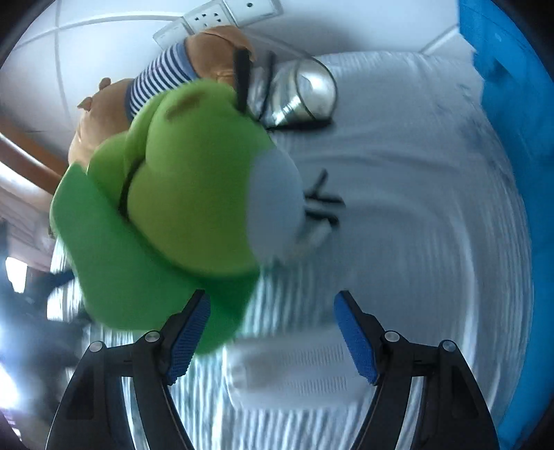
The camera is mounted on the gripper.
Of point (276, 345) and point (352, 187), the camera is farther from point (352, 187).
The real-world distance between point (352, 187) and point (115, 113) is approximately 16 in.
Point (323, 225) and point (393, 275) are 3 in apart.
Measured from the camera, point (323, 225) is 7 in away.
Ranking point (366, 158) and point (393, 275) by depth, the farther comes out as point (366, 158).
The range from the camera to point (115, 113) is 10 in.
